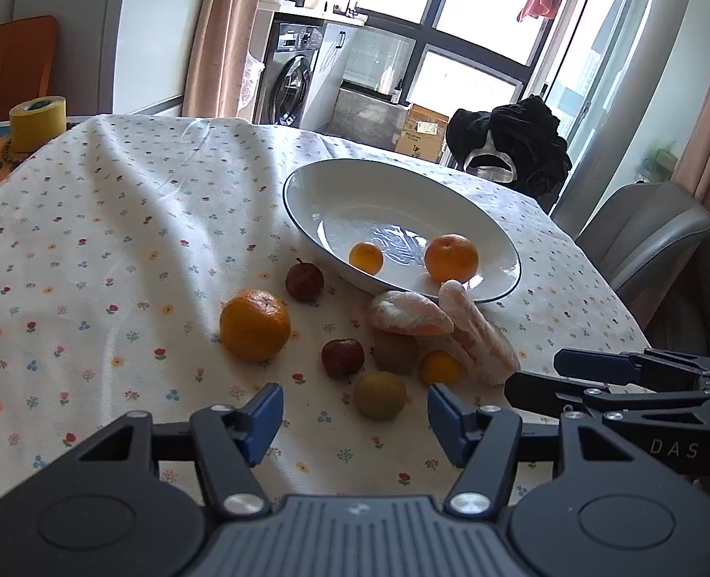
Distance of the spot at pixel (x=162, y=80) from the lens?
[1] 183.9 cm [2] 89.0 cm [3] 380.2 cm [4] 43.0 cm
2
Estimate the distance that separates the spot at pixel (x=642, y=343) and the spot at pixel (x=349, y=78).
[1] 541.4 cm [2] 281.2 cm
2
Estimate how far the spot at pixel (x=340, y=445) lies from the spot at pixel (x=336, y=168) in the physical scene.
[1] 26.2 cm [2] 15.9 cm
1
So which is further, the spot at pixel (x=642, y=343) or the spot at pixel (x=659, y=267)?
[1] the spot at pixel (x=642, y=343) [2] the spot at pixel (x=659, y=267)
2
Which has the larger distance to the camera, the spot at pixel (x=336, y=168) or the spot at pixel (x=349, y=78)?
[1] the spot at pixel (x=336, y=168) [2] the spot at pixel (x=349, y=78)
2
